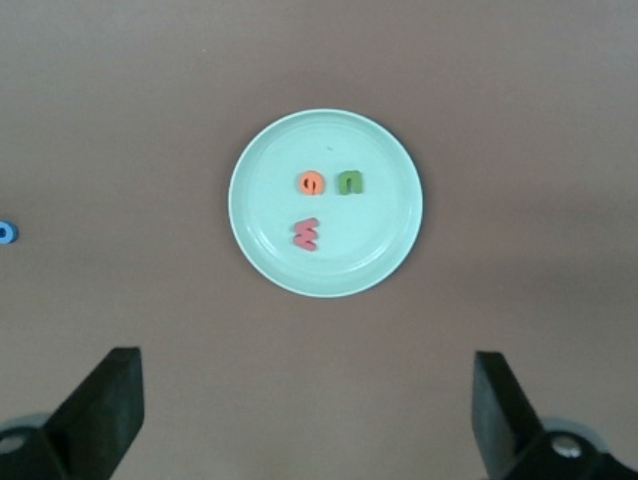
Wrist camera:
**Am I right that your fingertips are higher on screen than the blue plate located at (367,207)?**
No

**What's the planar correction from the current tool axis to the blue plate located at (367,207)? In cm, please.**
Right by 3.3 cm, down by 4.3 cm

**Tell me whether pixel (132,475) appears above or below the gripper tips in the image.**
Below

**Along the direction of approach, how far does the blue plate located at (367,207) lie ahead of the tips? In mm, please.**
432 mm

